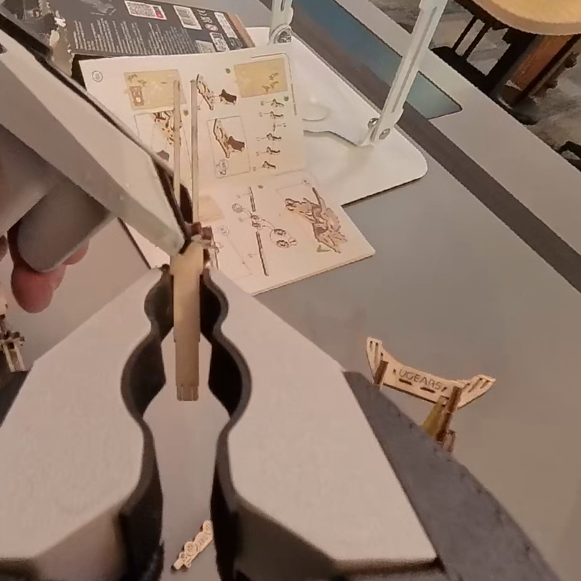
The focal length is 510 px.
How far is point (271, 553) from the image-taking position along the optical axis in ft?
0.22

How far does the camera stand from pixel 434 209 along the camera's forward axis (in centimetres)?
45.6

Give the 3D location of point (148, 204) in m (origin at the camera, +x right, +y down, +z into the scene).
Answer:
(-0.036, -0.021, 0.123)

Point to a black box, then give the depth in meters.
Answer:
[127, 23], 0.391 meters

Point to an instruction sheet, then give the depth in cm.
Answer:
(245,174), 37.3 cm

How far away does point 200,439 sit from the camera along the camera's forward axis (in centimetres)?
24.1

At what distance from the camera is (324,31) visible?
59.2cm

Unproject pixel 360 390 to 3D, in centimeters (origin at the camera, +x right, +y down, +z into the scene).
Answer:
(1.1, 1.8, 9.4)

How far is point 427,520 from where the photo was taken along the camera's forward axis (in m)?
0.07

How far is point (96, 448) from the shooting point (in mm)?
72

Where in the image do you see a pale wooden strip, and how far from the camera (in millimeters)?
(186, 345), 135 millimeters

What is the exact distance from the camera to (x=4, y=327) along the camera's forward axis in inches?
8.83

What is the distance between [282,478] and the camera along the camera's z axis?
7.4 centimetres
